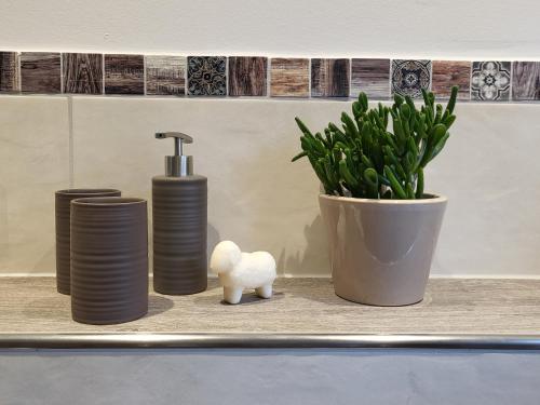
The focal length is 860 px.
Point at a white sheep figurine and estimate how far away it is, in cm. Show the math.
Location: (242, 271)
Opposite edges: (211, 257), (272, 283)
Size in the image = sqrt((272 - 211)**2 + (283 - 257)**2) = 66 px
True size ~ 7.3 cm
Distance from the camera = focal length * true size / size in the image = 860 * 7.3 / 66 = 95.1 cm
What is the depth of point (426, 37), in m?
1.07
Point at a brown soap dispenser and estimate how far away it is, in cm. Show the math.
Location: (178, 223)
Opposite edges: (178, 132), (180, 294)
Size in the image = sqrt((180 - 178)**2 + (294 - 132)**2) = 162 px
True size ~ 18.5 cm
Distance from the camera = focal length * true size / size in the image = 860 * 18.5 / 162 = 98.2 cm
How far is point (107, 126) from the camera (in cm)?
106.2
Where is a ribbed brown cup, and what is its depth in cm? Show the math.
Location: (109, 259)
Opposite edges: (108, 323), (111, 197)
Size in the image = sqrt((111 - 108)**2 + (323 - 197)**2) = 126 px
True size ~ 12.9 cm
Distance from the camera = focal length * true size / size in the image = 860 * 12.9 / 126 = 88.0 cm
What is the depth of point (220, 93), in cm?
106.2
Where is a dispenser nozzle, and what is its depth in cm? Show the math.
Location: (178, 157)
Opposite edges: (173, 132), (181, 175)
Size in the image = sqrt((181 - 173)**2 + (175 - 132)**2) = 44 px
True size ~ 5.0 cm
Distance from the camera = focal length * true size / size in the image = 860 * 5.0 / 44 = 97.7 cm
